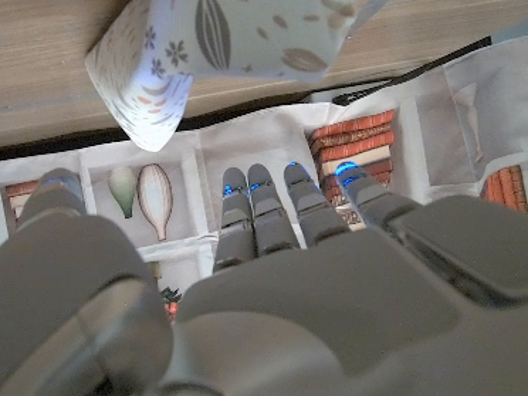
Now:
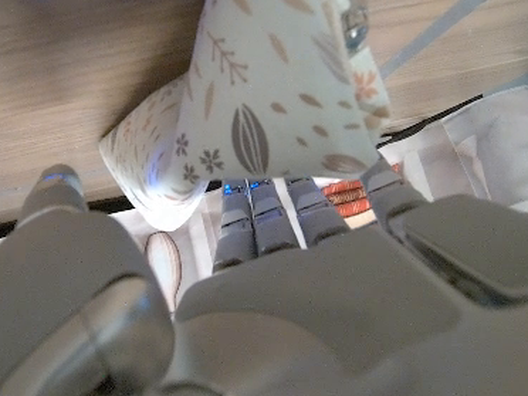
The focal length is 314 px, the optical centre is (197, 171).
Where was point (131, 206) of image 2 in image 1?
[122, 132]
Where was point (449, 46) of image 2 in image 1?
out of view
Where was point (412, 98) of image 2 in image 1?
[412, 35]
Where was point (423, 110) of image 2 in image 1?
[425, 51]
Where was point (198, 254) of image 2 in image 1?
[189, 188]
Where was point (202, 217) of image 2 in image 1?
[194, 153]
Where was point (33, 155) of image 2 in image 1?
[19, 68]
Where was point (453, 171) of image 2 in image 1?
[447, 119]
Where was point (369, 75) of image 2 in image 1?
out of view
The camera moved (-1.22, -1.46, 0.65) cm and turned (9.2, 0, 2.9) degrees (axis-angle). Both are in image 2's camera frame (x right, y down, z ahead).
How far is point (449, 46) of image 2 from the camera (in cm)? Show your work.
Match in image 1: out of view, so can't triangulate
Depth ≈ 20.8 cm
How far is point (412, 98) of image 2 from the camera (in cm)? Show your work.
Match in image 1: (412, 35)
Lens distortion: small, but non-square pixels can throw off triangulation
Depth ≈ 32.7 cm
